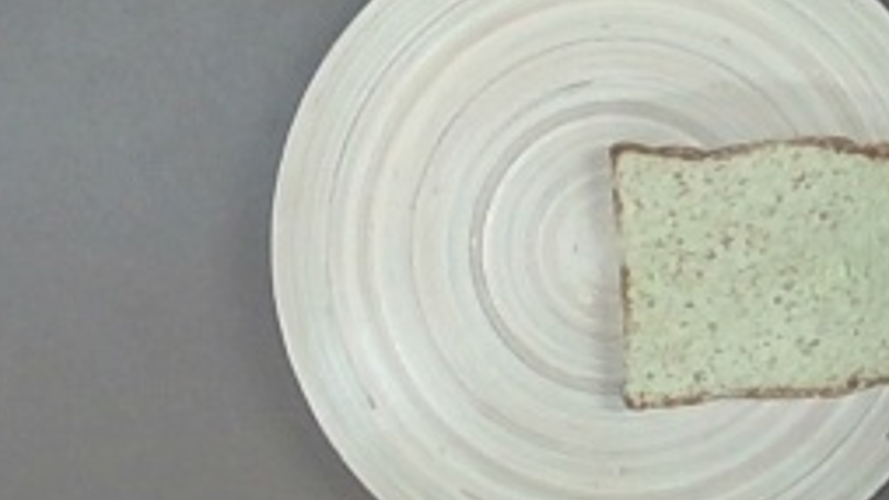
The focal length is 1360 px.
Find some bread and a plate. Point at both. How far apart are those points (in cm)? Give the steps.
Bread: at (789, 267), depth ~ 57.5 cm
Plate: at (446, 263), depth ~ 60.9 cm
Difference in the image plane ~ 14.8 cm
Depth difference = 60.9 - 57.5 = 3.4 cm
Distance = sqrt(difference in the image plane**2 + depth difference**2) = sqrt(14.8**2 + 3.4**2) = 15.2 cm
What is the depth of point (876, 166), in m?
0.561
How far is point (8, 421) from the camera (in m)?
0.638
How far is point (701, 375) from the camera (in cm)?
58.7
